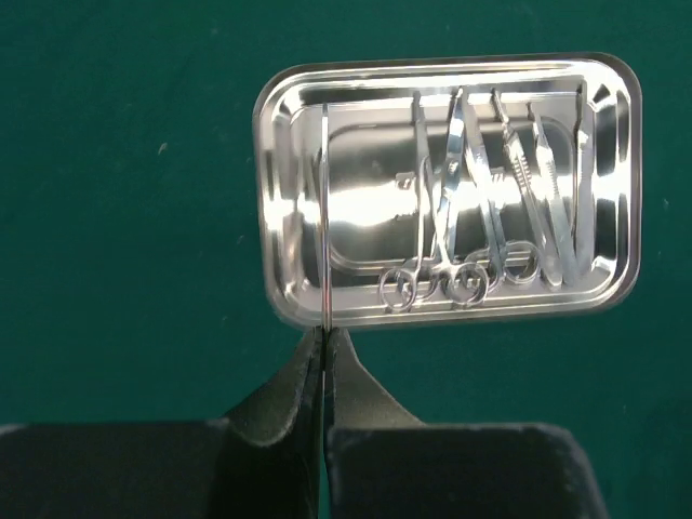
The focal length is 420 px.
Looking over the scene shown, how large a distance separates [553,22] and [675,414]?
284mm

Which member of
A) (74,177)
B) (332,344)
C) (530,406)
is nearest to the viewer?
(332,344)

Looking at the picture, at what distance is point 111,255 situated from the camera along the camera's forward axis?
10.80 inches

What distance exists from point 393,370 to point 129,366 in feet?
0.582

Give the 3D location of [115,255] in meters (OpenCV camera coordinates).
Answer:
(-0.156, -0.005, 0.274)

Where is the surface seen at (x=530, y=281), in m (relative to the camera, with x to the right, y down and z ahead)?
(0.119, 0.013, 0.282)

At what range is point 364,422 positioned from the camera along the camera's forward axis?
7.2 centimetres

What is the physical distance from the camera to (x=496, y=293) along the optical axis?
28.2 cm

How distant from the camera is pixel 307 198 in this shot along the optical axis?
0.900ft

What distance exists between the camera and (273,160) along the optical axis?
27.1 centimetres

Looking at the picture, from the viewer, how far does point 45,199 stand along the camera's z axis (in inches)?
10.64

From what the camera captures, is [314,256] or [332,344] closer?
[332,344]

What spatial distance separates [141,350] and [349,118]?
0.677ft

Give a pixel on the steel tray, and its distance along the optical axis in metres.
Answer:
(266, 195), 0.272 metres

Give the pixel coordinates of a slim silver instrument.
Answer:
(324, 216)

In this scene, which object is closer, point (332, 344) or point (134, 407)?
point (332, 344)

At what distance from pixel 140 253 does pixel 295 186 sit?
0.366ft

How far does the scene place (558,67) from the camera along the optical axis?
27.0 cm

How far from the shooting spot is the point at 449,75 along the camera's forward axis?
269 mm
